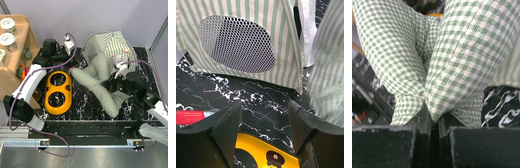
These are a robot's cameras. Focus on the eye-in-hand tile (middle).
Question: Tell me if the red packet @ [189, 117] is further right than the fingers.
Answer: no

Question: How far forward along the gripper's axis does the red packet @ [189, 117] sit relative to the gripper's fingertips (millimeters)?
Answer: 100

